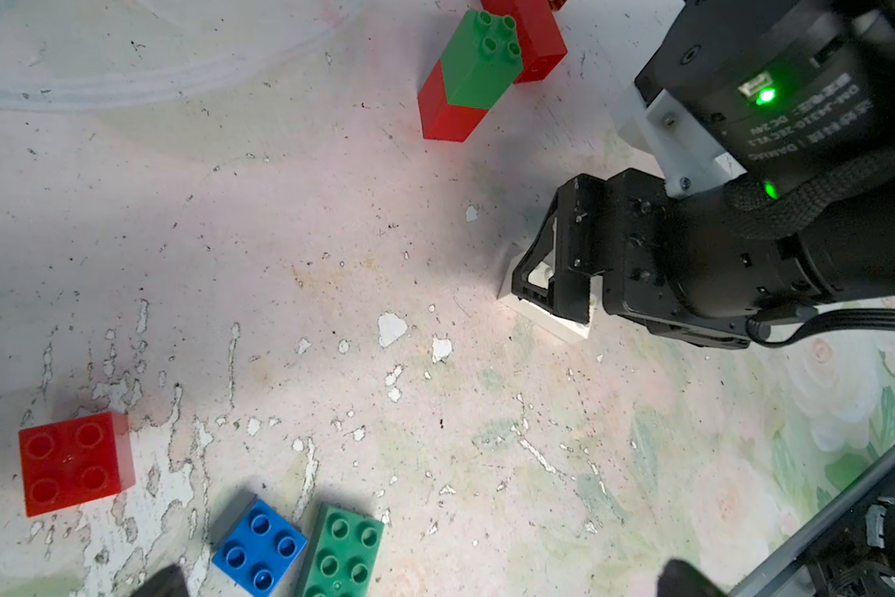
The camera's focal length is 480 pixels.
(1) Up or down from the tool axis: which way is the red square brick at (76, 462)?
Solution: Down
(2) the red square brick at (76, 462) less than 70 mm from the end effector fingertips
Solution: No
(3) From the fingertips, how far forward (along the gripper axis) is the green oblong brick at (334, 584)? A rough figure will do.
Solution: 87 mm
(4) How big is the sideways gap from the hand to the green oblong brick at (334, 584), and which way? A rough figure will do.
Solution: Left by 43 mm
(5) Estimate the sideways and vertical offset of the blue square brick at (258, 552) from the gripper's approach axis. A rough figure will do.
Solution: Left by 77 mm, down by 112 mm
